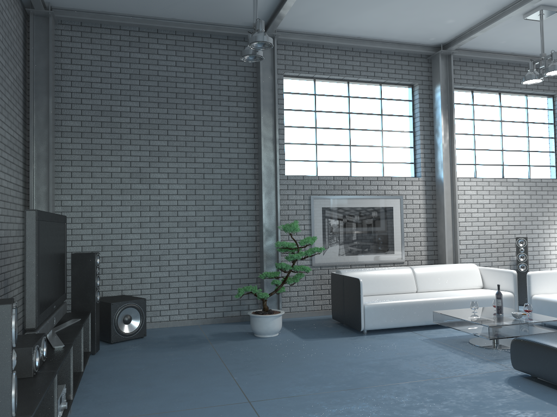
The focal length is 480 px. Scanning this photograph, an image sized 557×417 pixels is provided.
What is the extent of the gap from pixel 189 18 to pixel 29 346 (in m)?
4.85

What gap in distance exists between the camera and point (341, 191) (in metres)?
7.06

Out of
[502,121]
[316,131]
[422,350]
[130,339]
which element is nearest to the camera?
[422,350]

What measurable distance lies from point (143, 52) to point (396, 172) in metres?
4.10

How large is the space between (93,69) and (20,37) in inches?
34.5

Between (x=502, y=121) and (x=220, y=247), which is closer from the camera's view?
(x=220, y=247)

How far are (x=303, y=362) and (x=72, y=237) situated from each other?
3.35m

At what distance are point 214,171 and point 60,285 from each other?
2965 mm

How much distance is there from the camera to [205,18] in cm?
626

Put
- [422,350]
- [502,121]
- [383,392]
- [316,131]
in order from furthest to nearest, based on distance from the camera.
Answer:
[502,121], [316,131], [422,350], [383,392]

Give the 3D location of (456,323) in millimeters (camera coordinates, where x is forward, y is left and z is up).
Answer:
(5270, -1946, -1263)

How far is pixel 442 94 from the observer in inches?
290

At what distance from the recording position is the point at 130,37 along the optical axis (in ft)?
20.7

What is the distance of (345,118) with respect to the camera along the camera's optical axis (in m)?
7.35

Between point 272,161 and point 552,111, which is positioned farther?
point 552,111

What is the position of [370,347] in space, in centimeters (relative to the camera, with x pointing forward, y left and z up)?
(502, -95, -145)

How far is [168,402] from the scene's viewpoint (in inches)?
139

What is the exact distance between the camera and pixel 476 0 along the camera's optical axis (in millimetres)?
5899

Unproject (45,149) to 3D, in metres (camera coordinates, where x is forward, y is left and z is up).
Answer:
(5.76, 2.78, 0.71)

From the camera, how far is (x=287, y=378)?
4.05 metres

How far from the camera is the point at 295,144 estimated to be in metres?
7.08

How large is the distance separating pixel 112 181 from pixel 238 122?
6.07ft

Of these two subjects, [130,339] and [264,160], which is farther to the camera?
[264,160]
